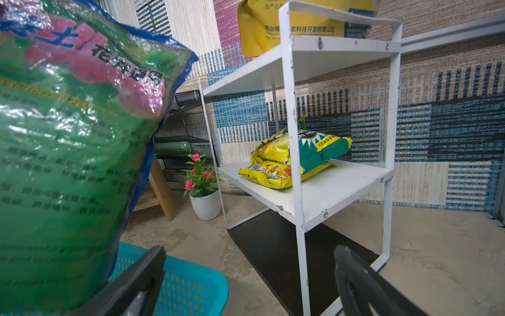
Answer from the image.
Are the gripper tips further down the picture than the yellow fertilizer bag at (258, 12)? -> Yes.
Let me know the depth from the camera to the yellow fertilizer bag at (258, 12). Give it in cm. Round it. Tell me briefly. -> It's 19 cm away.
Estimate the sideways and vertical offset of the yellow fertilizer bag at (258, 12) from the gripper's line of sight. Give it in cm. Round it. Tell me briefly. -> You'd go 1 cm right and 13 cm up.
